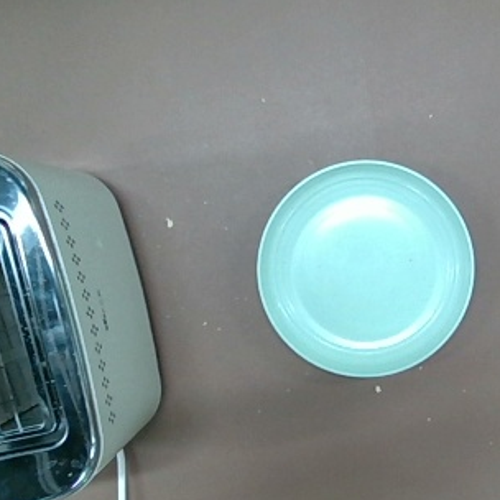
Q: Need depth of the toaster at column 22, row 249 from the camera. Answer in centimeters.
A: ~42.1 centimeters
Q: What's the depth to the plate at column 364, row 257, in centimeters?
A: ~60.0 centimeters
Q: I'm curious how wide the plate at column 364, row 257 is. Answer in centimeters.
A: ~19.7 centimeters
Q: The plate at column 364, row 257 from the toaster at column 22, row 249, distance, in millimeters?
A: ~294 millimeters
